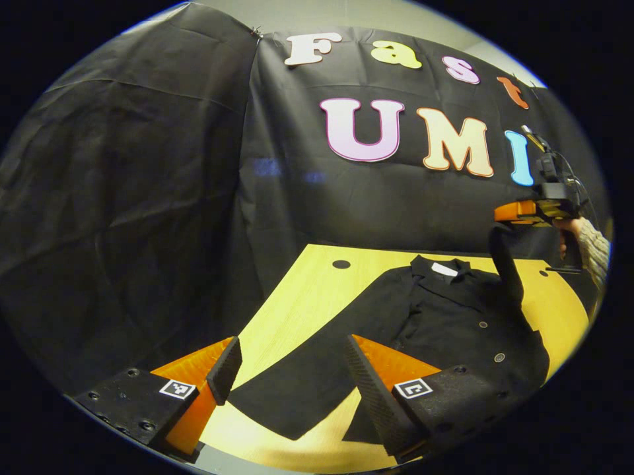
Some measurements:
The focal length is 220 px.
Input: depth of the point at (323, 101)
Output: 64.8 cm
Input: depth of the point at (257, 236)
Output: 85.3 cm
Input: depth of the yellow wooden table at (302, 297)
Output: 41.5 cm
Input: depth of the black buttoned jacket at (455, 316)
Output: 33.1 cm
